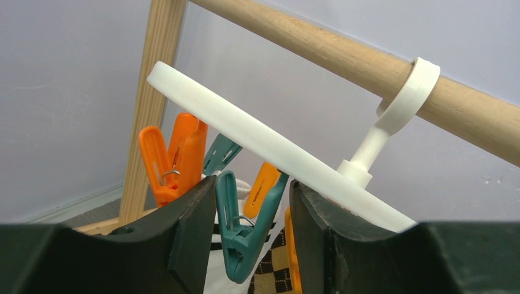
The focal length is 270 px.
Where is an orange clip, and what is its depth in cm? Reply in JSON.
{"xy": [172, 165], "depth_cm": 14.9}
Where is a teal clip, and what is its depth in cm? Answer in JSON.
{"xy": [243, 237], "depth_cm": 15.3}
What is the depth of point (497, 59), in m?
0.412
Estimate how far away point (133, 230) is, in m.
0.074
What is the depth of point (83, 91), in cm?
58.3
